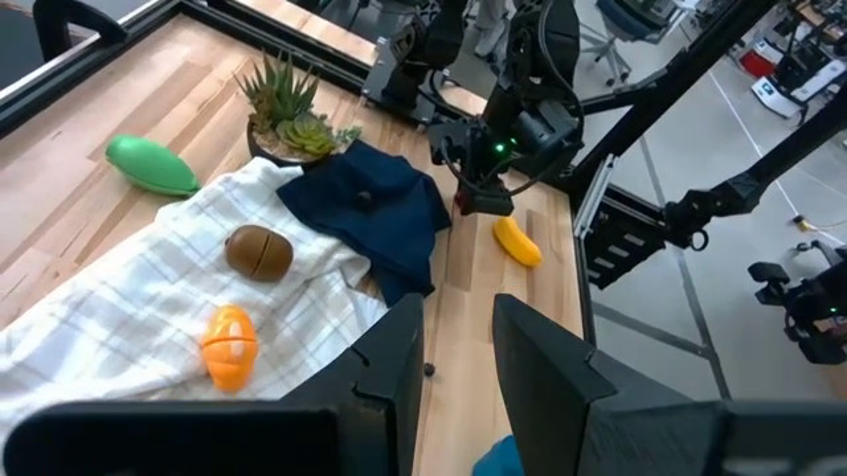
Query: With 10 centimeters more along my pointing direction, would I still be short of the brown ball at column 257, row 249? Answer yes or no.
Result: Yes
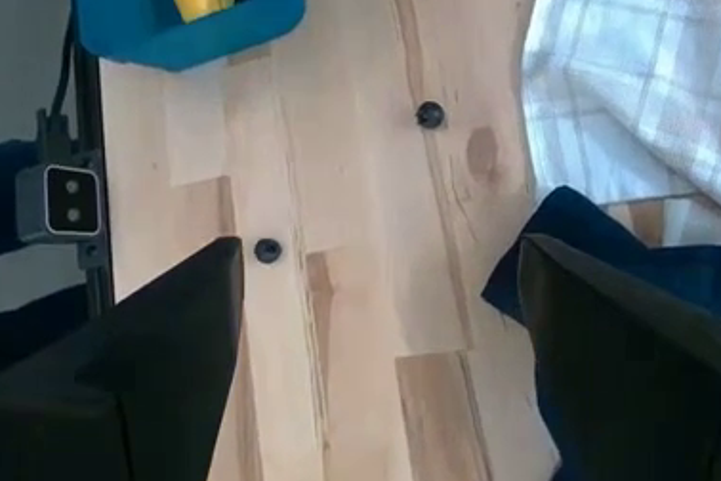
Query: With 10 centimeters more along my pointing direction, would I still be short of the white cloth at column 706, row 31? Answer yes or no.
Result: Yes
